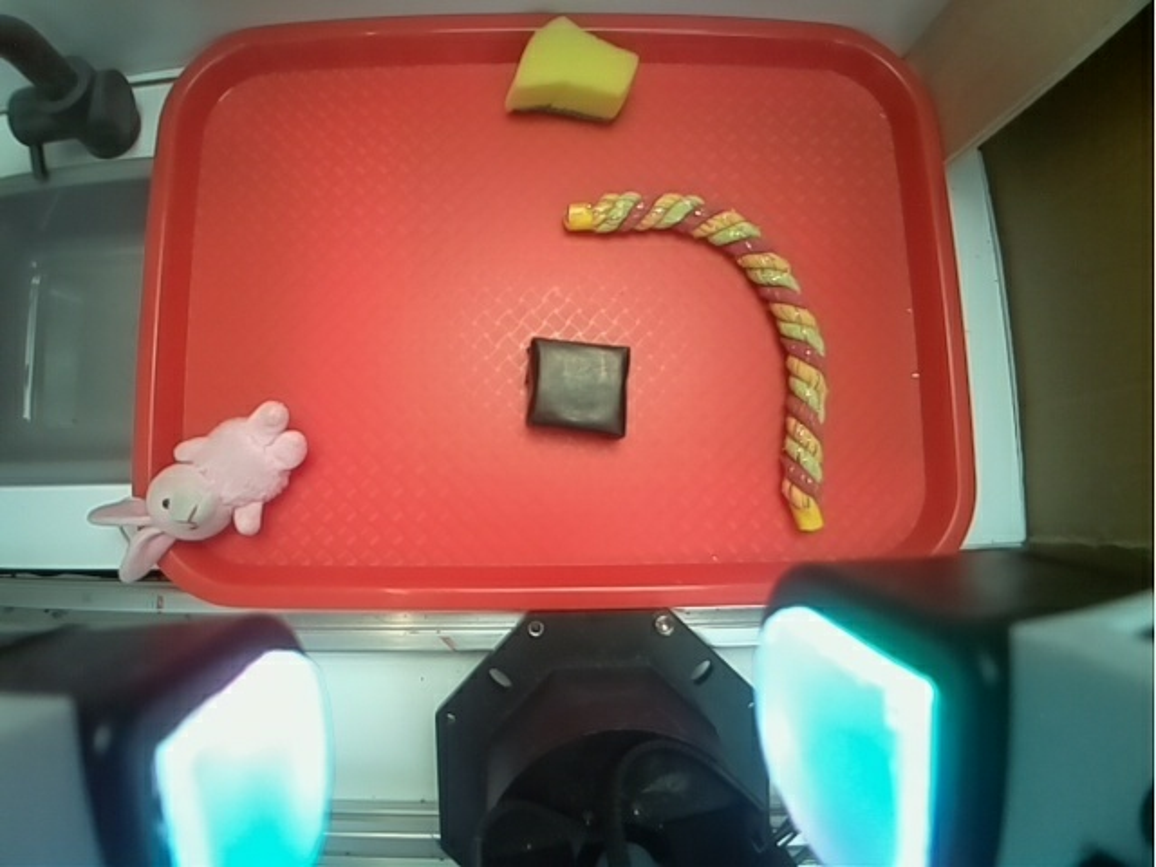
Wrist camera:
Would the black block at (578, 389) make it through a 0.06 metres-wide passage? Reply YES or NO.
YES

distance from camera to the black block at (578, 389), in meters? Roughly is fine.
roughly 0.27 metres

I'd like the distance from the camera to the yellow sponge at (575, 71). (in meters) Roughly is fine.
roughly 0.29 metres

